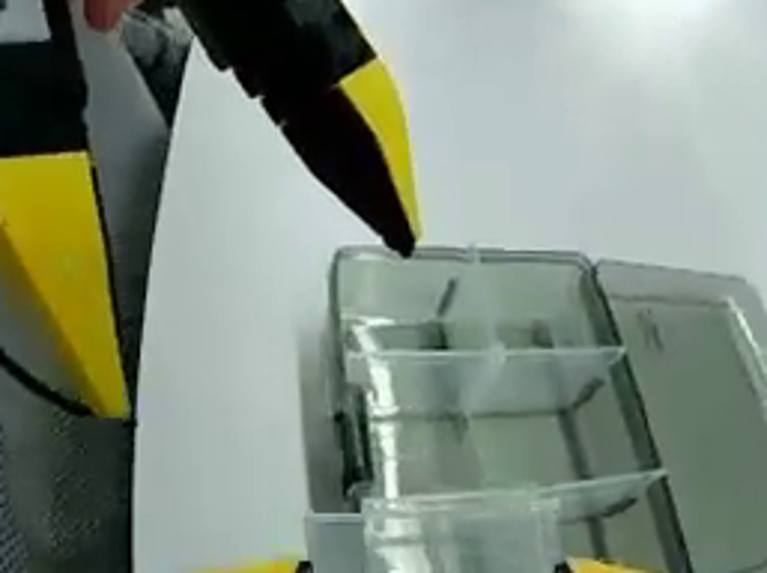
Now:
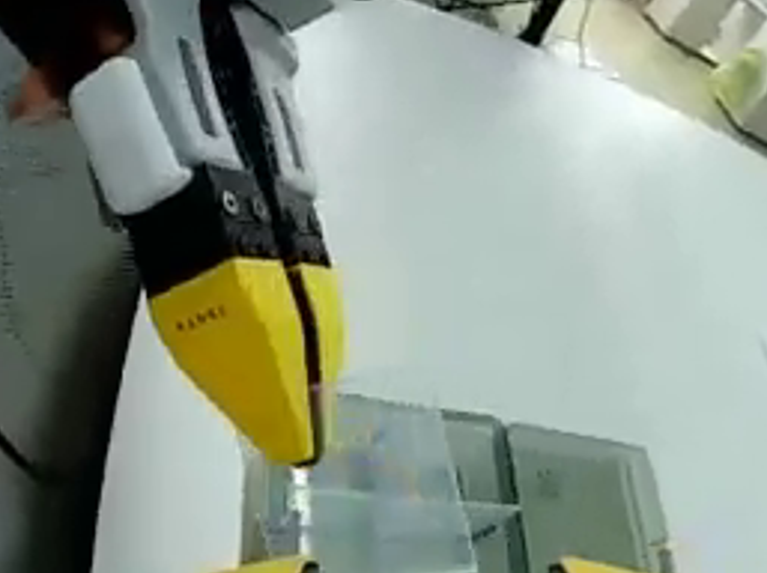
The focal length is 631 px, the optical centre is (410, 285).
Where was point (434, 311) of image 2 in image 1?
[489, 169]
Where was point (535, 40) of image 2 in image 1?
out of view
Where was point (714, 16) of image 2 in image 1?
out of view
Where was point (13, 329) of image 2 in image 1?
hidden
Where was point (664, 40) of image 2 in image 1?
out of view
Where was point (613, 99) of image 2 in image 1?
out of view
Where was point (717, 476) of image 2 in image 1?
out of view
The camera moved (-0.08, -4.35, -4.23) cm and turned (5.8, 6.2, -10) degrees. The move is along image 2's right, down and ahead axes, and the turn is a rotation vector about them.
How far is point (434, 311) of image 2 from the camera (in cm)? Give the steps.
Same point in image 1: (489, 169)
Lens distortion: small
Corrected for the turn = (489, 169) rotated by (-5.8, -6.2, 10) degrees = (433, 244)
Disparity in y = 244 - 311 = -67 px
Pixels from centre = 244 - 285 = -41 px
Depth = (focal length * move down - pixels from centre * move ahead) / disparity = (631 * (-4.35) - (-41) * (-4.23)) / (-67) = (-2744.85 - 173.43) / (-67) = -2918.28 / (-67) = 43.6 cm
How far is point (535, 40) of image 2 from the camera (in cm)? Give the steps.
Same point in image 1: out of view, so can't triangulate
Depth ≈ 104.8 cm
